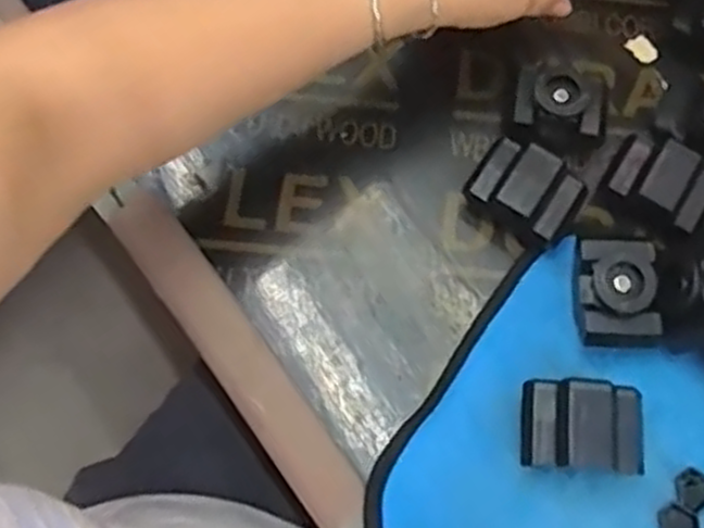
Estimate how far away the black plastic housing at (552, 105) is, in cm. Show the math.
Opposite edges: (512, 110), (604, 110)
Physical size ≈ 5.3 cm
Size in pixels = 604 − 512 = 92 px
Focal length ≈ 830 px
Distance from the camera = focal length × physical size / size in pixels = 830 × 5.3 / 92 = 47.8 cm
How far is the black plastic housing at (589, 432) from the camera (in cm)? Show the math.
Opposite edges: (521, 426), (643, 426)
Physical size ≈ 6.0 cm
Size in pixels = 643 − 521 = 122 px
Distance from the camera = focal length × physical size / size in pixels = 830 × 6.0 / 122 = 40.8 cm
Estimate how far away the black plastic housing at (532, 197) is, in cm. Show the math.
Opposite edges: (482, 158), (569, 220)
Physical size ≈ 5.9 cm
Size in pixels = √((569 − 482)² + (220 − 158)²) = 107 px
Distance from the camera = focal length × physical size / size in pixels = 830 × 5.9 / 107 = 45.8 cm
